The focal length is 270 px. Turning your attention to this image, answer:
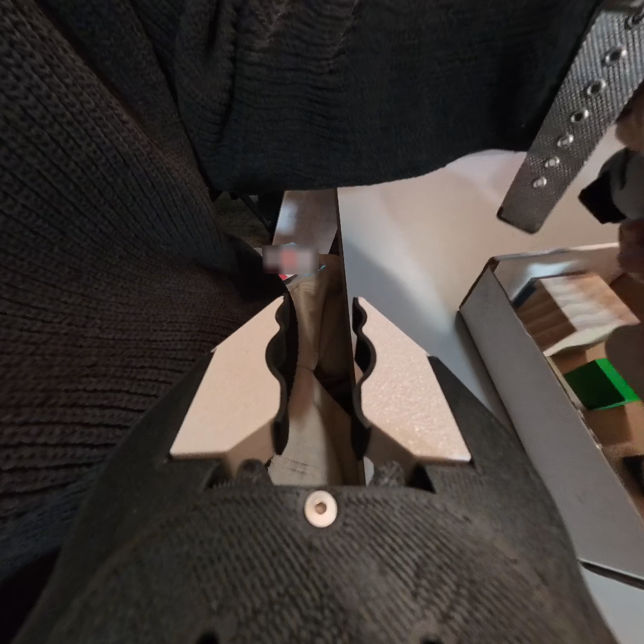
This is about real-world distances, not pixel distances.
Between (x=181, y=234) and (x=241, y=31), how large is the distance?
4.36 inches

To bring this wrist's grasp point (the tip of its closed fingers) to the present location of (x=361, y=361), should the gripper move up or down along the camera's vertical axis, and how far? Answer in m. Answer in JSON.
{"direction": "down", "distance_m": 0.030}

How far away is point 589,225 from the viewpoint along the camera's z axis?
255 millimetres

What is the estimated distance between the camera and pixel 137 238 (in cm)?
15.0

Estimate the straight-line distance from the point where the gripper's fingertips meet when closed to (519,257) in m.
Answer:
0.117

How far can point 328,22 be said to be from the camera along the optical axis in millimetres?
125

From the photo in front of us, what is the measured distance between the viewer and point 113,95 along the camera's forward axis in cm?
14.1

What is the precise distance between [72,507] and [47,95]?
0.539 ft

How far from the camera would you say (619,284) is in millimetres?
192

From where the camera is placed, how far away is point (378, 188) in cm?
29.8

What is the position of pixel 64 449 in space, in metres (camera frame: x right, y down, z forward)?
(-0.098, 0.049, 0.103)

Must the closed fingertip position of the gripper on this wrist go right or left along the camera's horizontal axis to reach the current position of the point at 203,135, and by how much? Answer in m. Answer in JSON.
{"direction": "left", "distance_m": 0.075}

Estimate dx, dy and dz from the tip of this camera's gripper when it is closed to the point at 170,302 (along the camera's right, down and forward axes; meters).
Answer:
(-0.091, 0.002, 0.010)

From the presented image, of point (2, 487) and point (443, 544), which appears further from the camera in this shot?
point (2, 487)

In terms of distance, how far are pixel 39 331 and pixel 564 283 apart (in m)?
0.268

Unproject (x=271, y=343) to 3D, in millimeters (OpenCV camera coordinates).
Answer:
(-18, 8, 98)

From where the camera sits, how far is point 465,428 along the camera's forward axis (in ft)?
0.225

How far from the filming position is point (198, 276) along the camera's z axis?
18.7cm

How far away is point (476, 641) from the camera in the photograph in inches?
1.44

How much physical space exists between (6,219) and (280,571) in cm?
14.6

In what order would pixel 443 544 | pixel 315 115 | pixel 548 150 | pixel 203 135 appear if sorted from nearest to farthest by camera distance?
pixel 443 544 < pixel 548 150 < pixel 315 115 < pixel 203 135

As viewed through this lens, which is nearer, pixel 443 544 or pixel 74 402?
pixel 443 544

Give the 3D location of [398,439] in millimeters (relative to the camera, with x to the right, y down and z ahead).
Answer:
(19, 29, 66)

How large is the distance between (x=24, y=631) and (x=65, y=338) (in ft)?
0.345

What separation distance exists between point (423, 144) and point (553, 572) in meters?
0.173

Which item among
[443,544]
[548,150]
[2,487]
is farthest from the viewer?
[548,150]

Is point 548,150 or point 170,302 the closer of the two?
point 548,150
